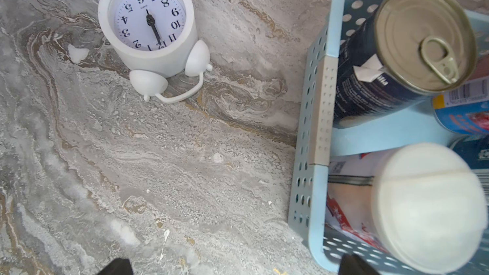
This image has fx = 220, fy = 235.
Where in the image can you see the white clock? It may not be in the frame, in which case answer 'n/a'. -> <149, 19>
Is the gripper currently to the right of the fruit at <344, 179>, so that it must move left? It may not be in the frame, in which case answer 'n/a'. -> n/a
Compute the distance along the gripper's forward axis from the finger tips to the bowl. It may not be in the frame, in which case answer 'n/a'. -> n/a
